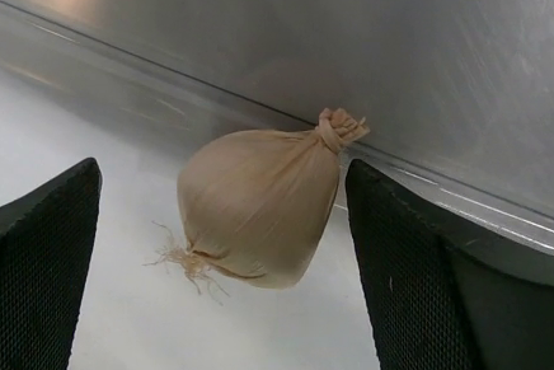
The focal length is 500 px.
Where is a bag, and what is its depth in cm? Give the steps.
Pixel: (256, 190)
Edges: (190, 160), (327, 221)
Apparent size = sqrt((327 - 190)^2 + (221 - 160)^2) = 150 px
Actual size: about 4.1 cm
Depth = focal length * actual size / apparent size = 500 * 4.1 / 150 = 13.7 cm
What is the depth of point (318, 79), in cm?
13.6
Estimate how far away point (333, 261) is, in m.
0.171
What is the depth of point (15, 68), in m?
0.171
